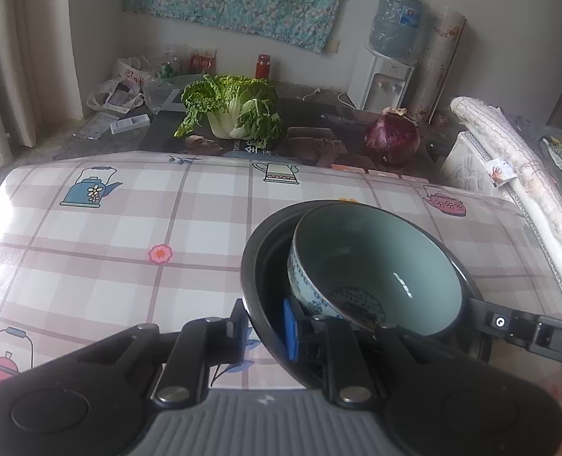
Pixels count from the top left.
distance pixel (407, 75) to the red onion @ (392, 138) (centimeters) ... 139.6
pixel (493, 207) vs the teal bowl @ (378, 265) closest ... teal bowl @ (378, 265)
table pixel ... (98, 249)
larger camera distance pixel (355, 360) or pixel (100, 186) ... pixel (100, 186)
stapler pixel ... no stapler in this image
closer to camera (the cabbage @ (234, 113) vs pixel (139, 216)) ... pixel (139, 216)
